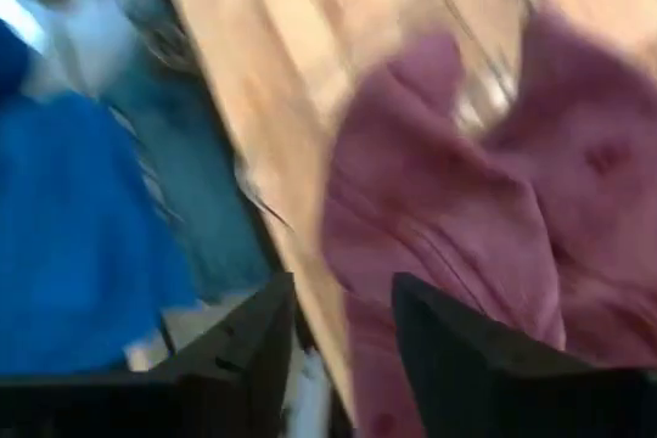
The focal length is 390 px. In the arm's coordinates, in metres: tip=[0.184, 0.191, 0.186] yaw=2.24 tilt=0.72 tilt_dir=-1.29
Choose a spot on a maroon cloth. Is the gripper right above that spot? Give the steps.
Maroon cloth: pixel (535, 218)
Spot straight below the gripper: (508, 226)
Error right in the picture ≈ 0.015 m
Error up in the picture ≈ 0.006 m
Picture right, in the arm's axes = (cos(yaw), sin(yaw)) = (cos(2.24), sin(2.24)) = (-0.620, 0.784)
Picture up, in the arm's axes = (-sin(yaw), cos(yaw)) = (-0.784, -0.620)
Move = error right · picture right + error up · picture up = 0.015 · (-0.620, 0.784) + 0.006 · (-0.784, -0.620) = (-0.014, 0.008) m
New position = tip + move = (0.184, 0.191) + (-0.014, 0.008) = (0.170, 0.199) m
Length of the move = √((-0.014)² + 0.008²) = 0.016 m
Lined up (within 0.02 m)? 0.016 < 0.02, so yes
